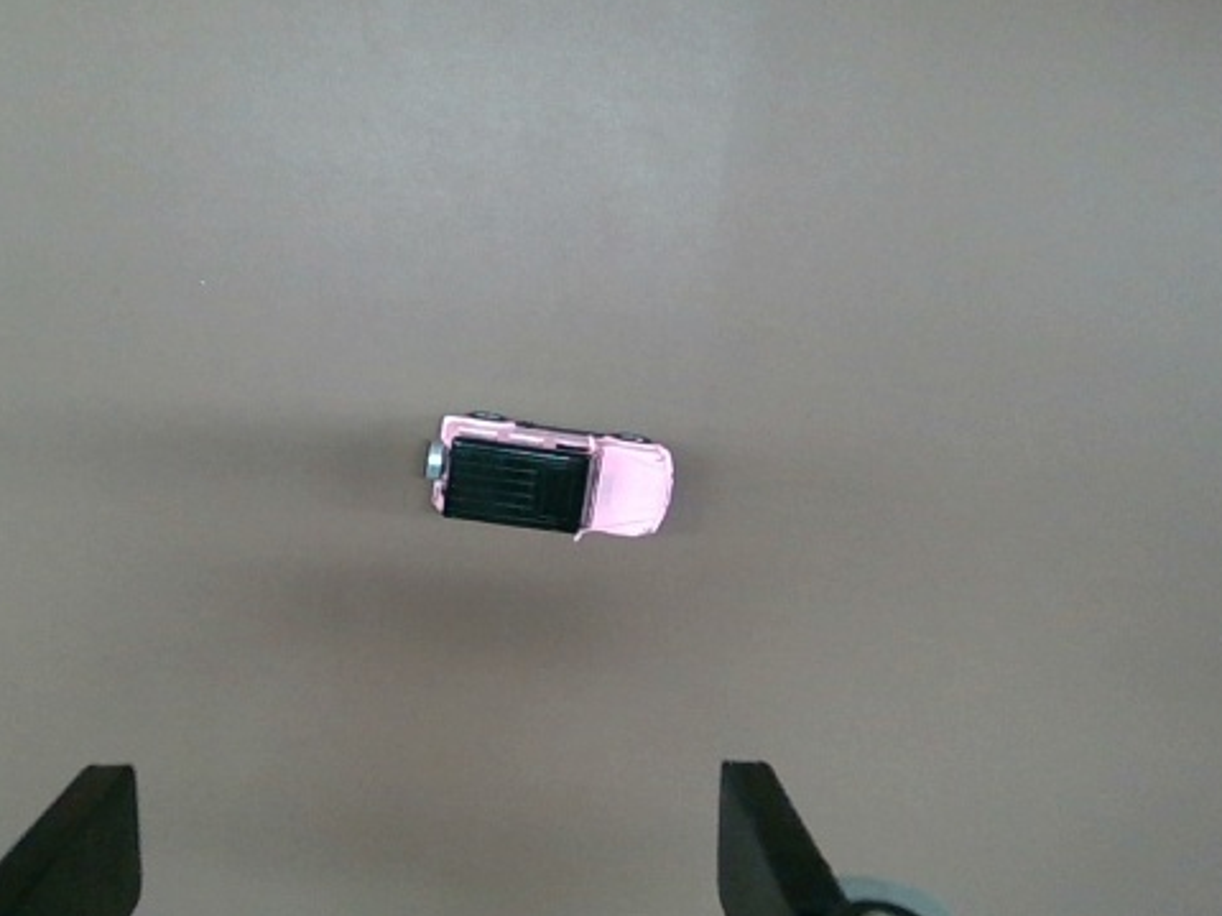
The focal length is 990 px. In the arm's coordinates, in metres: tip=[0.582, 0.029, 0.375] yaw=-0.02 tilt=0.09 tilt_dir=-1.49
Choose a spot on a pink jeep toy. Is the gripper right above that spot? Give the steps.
Pink jeep toy: pixel (511, 473)
Going straight down, the gripper lands at: (467, 399)
Error right in the image ≈ 0.022 m
Error up in the image ≈ -0.030 m
Image right, in the arm's axes = (cos(yaw), sin(yaw)) = (cos(-0.02), sin(-0.02)) = (1.000, -0.020)
Image up, in the arm's axes = (-sin(yaw), cos(yaw)) = (0.020, 1.000)
Move = error right × image right + error up × image up = 0.022 × (1.000, -0.020) + (-0.030) × (0.020, 1.000) = (0.021, -0.030) m
New position = tip + move = (0.582, 0.029) + (0.021, -0.030) = (0.603, -0.001) m
Distance to move = √(0.021² + (-0.030)²) = 0.037 m
Lined up (within 0.02 m)? 0.037 ≥ 0.02, so no
